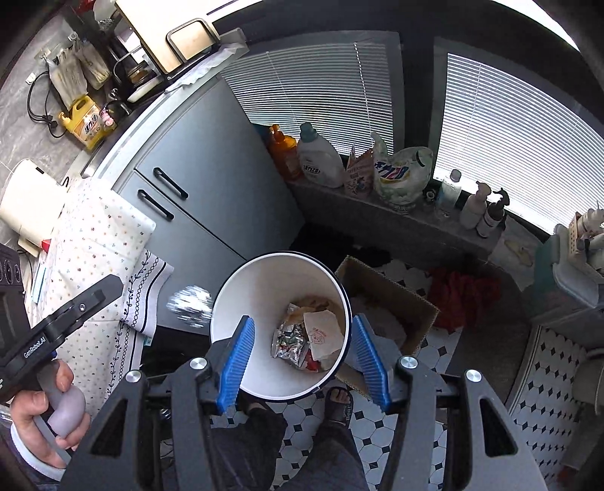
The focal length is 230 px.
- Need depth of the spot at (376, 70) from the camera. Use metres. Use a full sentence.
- From the lens, the spot at (376, 70) is about 0.404 metres away.
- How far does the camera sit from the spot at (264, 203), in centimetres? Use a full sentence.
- The distance between the lens and the spot at (264, 203) is 81.2 centimetres.
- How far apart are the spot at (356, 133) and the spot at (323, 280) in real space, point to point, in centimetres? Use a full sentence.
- Taking depth into account, the spot at (356, 133) and the spot at (323, 280) are 51.9 centimetres apart.
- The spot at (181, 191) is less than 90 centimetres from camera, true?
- yep
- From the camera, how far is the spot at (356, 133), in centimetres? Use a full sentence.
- The z-distance from the camera to the spot at (356, 133) is 63.7 centimetres.
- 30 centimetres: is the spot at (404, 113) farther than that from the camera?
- yep
